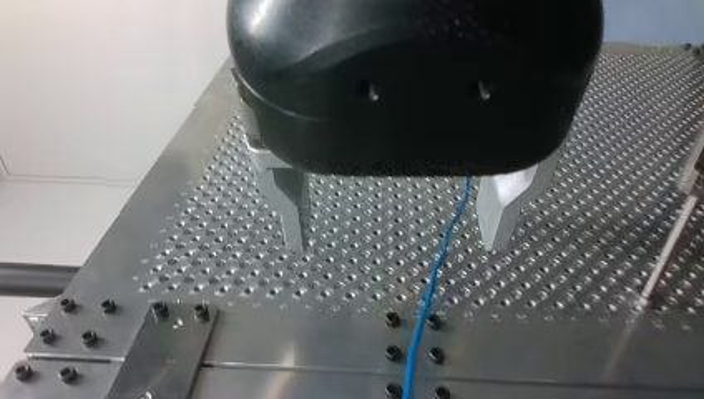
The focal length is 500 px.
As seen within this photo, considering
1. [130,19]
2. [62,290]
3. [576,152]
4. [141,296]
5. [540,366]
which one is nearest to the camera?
[540,366]

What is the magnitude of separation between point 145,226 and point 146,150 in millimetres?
1249

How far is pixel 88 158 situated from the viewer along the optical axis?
64.20 inches

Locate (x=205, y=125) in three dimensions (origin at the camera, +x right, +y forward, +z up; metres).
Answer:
(-0.188, 0.622, 0.110)

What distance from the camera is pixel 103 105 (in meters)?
1.510

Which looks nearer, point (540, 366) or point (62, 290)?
point (540, 366)

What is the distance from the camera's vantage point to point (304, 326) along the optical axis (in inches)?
14.51

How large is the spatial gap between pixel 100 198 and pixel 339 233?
1.422 metres

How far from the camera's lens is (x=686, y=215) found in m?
0.344

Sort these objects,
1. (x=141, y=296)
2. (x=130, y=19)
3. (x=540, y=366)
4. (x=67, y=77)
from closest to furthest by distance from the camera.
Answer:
1. (x=540, y=366)
2. (x=141, y=296)
3. (x=130, y=19)
4. (x=67, y=77)

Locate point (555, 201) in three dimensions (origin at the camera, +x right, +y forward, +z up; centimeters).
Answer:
(19.6, 50.2, 1.3)

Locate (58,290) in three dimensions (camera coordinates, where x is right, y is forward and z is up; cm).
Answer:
(-26.2, 44.5, -6.6)

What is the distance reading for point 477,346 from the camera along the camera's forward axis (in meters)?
0.357

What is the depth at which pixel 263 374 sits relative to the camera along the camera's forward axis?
1.098 ft

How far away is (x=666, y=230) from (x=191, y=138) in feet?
1.661

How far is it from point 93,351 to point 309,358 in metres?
0.149

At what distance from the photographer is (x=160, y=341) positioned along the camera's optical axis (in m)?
0.351

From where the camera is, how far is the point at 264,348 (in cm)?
35.2

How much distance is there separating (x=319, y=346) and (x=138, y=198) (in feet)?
0.843

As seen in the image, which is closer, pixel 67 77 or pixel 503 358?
pixel 503 358

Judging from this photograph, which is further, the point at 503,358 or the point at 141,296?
the point at 141,296

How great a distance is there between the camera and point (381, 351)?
13.82 inches

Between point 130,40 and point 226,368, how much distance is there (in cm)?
130.1
